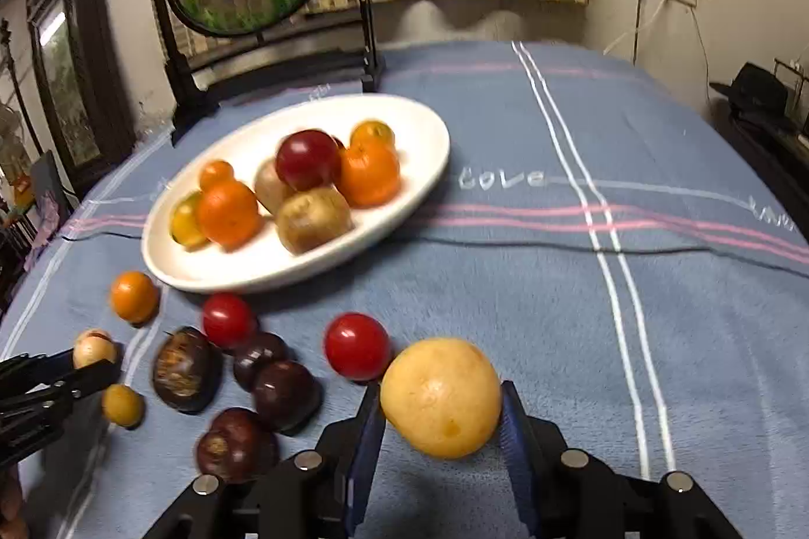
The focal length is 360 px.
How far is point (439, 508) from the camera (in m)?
0.124
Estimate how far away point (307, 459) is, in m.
0.075
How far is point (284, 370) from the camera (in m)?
0.140
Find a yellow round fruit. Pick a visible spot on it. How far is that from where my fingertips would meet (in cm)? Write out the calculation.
Where the fingertips would meet: pixel (446, 400), depth ≈ 12.9 cm
Yellow round fruit: pixel (441, 395), depth ≈ 9.8 cm
Ahead = object depth - fingertip depth = 9.8 - 12.9 = -3.1 cm
Right of the fingertips ≈ -0.2 cm
Down from the fingertips ≈ -1.0 cm
Straight-line distance = √(ahead² + right² + down²) = √((-3.1)² + (-0.2)² + (-1.0)²) = 3.3 cm
